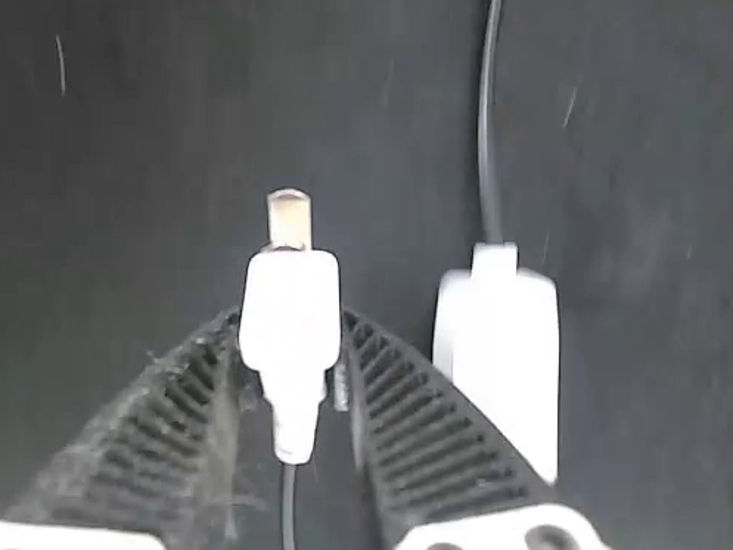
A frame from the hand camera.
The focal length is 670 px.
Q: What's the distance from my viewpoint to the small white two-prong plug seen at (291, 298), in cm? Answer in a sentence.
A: The camera sees the small white two-prong plug seen at (291, 298) at a depth of 11.5 cm.
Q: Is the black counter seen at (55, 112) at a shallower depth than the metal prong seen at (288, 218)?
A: nope
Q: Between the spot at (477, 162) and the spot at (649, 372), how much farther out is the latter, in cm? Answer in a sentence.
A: Subtracting the depth of the spot at (477, 162) from that of the spot at (649, 372) gives 3.0 cm.
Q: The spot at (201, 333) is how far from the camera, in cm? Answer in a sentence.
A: The spot at (201, 333) has a depth from the camera of 11.5 cm.
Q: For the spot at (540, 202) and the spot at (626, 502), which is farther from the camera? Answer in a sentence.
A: Of the spot at (540, 202) and the spot at (626, 502), the more remote from the camera is the spot at (626, 502).
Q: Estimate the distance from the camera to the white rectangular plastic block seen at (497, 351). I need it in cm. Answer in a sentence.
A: The white rectangular plastic block seen at (497, 351) has a depth from the camera of 17.9 cm.
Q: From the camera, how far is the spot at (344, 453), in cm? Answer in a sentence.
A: The distance from the camera to the spot at (344, 453) is 18.9 cm.
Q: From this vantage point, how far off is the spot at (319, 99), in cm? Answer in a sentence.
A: The spot at (319, 99) sits 16.7 cm from the camera.
